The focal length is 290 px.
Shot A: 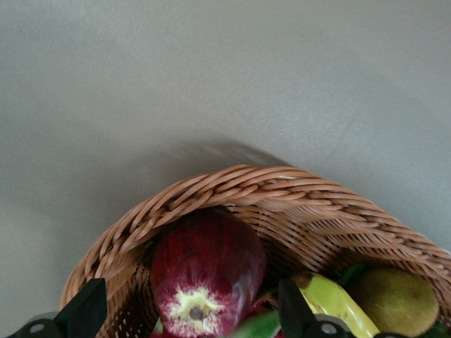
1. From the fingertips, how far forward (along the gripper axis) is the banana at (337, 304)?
around 2.4 cm
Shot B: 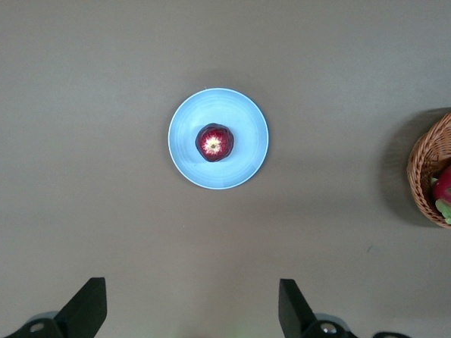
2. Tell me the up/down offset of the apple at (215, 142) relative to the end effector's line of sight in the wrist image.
10.5 cm up
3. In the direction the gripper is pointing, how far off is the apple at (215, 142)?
around 36.9 cm
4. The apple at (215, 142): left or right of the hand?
right
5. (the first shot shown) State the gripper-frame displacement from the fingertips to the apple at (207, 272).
0.9 cm to the right, 1.8 cm up and 1.1 cm back
